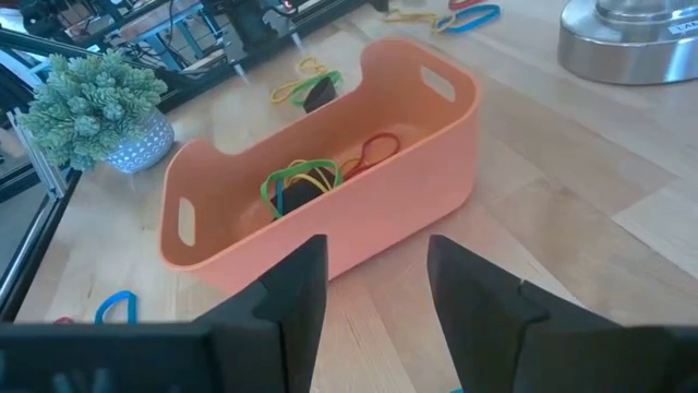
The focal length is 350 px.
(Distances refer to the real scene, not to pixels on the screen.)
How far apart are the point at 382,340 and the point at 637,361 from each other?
0.174m

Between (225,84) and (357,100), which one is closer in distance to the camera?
(357,100)

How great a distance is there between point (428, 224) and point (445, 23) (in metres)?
0.328

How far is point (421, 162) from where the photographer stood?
0.190 m

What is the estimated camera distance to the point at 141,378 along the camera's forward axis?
3.5 cm

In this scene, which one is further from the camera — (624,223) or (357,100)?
(357,100)

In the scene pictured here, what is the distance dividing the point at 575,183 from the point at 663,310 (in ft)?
0.288

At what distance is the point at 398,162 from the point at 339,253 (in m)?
0.069

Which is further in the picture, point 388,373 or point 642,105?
point 642,105

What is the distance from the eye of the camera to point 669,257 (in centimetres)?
17.7

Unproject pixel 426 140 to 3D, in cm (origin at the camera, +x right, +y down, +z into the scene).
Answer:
(4.1, -2.9, 18.1)

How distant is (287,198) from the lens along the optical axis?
28.5cm

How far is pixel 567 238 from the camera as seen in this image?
0.665 ft

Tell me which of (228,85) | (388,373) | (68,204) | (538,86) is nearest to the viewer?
(388,373)

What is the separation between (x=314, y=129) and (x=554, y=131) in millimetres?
191

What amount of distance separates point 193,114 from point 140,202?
0.612 ft

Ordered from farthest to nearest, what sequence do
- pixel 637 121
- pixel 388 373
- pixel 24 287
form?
pixel 24 287 → pixel 637 121 → pixel 388 373

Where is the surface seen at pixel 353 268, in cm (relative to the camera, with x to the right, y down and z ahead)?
(0.5, 4.9, 24.3)

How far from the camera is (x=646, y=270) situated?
176 mm

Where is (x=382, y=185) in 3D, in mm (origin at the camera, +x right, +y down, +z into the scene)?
(19, -6, 189)

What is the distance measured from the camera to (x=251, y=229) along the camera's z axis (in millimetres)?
307

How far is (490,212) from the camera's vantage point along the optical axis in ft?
0.769

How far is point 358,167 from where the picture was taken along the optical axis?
30.9 cm
